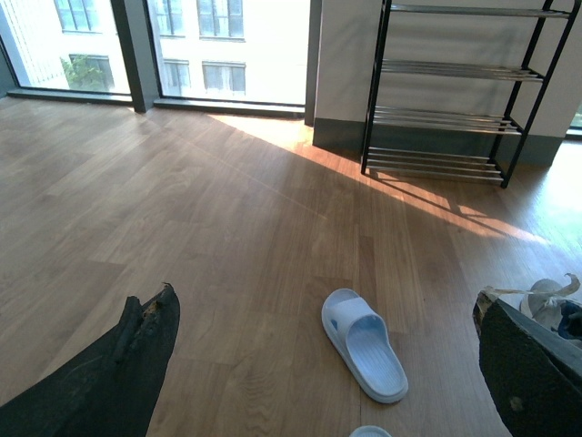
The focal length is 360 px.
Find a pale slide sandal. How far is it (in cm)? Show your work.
Position in the image: (355, 328)
Edges: (332, 292), (401, 398)
Apparent size = √((401 - 332)² + (398 - 292)²) = 126 px
Real size ≈ 22.7 cm
Depth = focal length × real size / apparent size = 360 × 22.7 / 126 = 64.9 cm
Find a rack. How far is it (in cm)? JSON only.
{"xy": [376, 158], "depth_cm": 136.3}
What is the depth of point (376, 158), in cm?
136.3
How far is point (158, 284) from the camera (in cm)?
80.0
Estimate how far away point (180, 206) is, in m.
1.072
